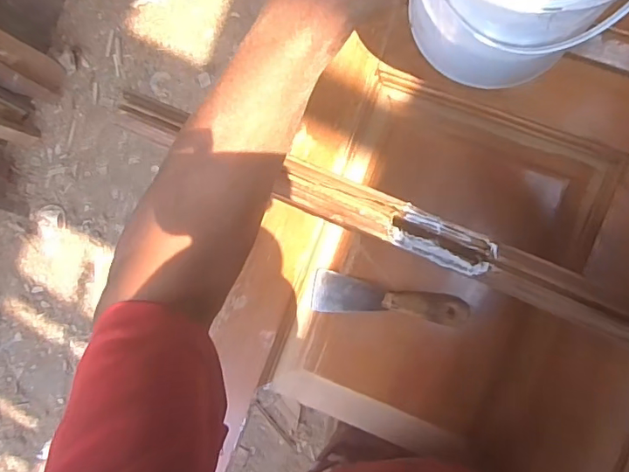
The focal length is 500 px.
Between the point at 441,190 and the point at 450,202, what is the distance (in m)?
0.016

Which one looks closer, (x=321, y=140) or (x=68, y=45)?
(x=321, y=140)

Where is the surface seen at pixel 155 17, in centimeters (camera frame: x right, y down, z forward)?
(-44.1, -60.5, 139.3)

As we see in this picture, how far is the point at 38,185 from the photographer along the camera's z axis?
143.3 cm

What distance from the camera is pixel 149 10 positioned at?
1385 mm

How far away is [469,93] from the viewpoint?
54.8cm

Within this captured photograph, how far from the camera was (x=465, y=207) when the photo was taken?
0.550 meters

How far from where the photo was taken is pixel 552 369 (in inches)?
20.64

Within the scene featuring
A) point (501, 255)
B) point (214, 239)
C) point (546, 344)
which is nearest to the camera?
point (214, 239)

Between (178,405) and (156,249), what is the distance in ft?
0.302

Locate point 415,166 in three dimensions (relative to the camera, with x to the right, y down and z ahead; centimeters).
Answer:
(11.1, -7.7, 55.6)

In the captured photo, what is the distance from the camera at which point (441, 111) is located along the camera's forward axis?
55.3 cm

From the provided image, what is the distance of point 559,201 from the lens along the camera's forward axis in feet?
1.746

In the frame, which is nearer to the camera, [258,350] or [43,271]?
[258,350]

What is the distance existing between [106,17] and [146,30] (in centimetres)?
12.8

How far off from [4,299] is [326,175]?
55.66 inches

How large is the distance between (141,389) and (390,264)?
1.111 feet

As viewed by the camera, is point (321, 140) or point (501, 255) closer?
point (501, 255)

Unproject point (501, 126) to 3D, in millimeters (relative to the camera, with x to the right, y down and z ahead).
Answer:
(203, -119, 545)

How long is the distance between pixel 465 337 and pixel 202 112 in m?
0.361

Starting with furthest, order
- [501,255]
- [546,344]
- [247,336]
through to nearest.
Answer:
[247,336], [546,344], [501,255]

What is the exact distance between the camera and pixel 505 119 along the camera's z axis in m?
0.546

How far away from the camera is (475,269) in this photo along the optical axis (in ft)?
1.360
